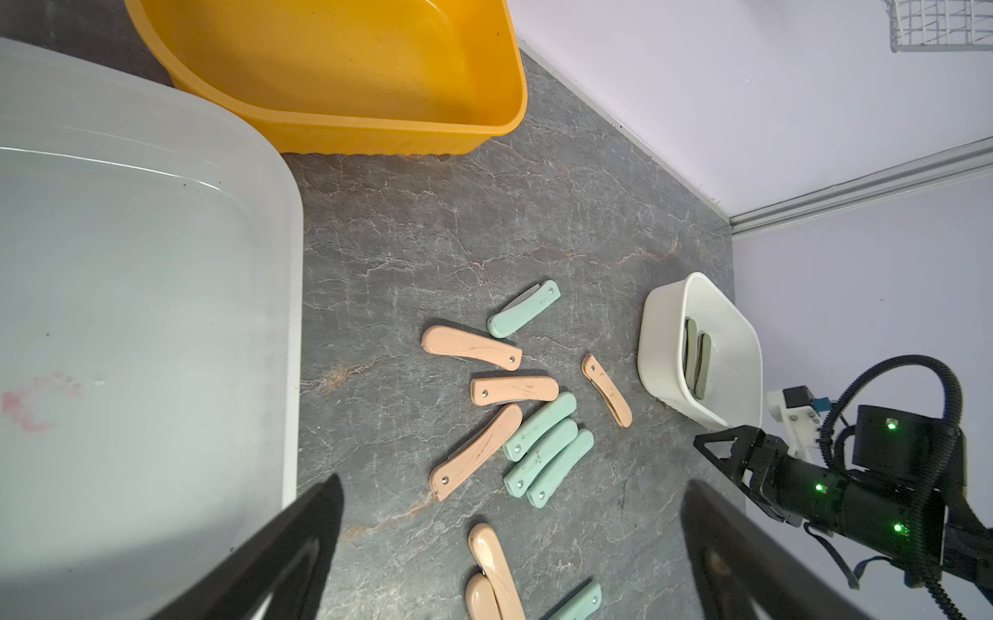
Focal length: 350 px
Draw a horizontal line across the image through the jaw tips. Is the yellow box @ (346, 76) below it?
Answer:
No.
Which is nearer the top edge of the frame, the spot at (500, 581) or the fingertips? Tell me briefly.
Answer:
The fingertips are closer to the top edge than the spot at (500, 581).
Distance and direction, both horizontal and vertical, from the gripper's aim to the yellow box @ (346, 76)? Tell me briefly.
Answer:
Translate 120 mm left and 115 mm up.
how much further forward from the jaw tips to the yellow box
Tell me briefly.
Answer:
Roughly 258 mm.
